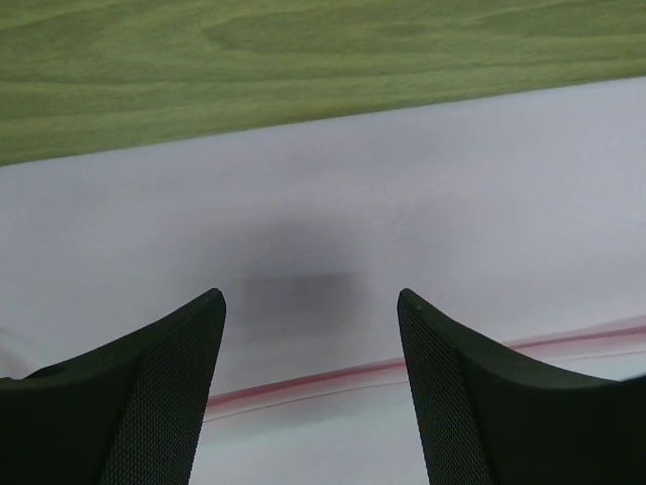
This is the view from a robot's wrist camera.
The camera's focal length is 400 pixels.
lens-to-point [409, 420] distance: 19.3 cm.
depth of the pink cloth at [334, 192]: 17.0 cm.
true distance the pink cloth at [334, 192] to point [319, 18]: 7.0 cm.
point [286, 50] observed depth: 15.9 cm.
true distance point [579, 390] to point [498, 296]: 15.3 cm.
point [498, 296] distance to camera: 18.5 cm.
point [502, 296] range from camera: 18.6 cm.
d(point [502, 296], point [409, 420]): 7.5 cm.
